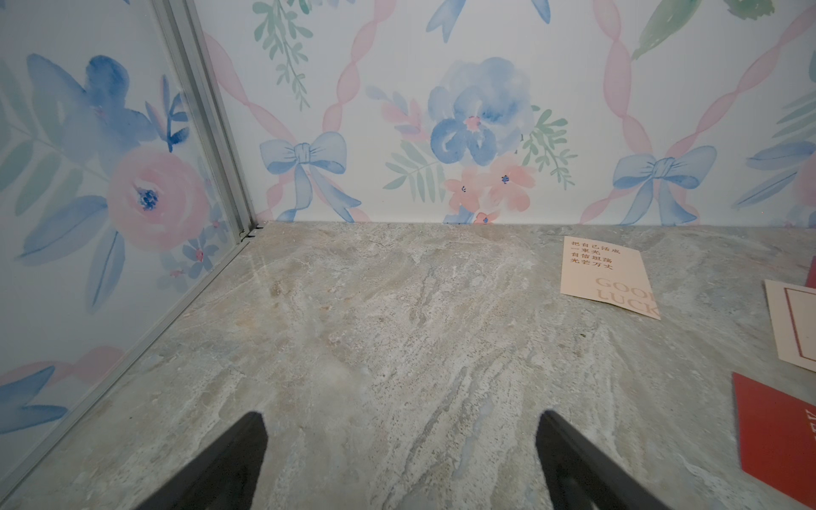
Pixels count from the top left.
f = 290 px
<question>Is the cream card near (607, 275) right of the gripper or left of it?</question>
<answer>Right.</answer>
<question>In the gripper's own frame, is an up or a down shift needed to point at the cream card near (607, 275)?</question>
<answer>Down.</answer>
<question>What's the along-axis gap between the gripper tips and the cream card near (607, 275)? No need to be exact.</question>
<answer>Approx. 24 cm.</answer>
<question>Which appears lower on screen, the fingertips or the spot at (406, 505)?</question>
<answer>The spot at (406, 505).</answer>
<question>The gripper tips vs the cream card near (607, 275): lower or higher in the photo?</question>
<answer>Lower.</answer>
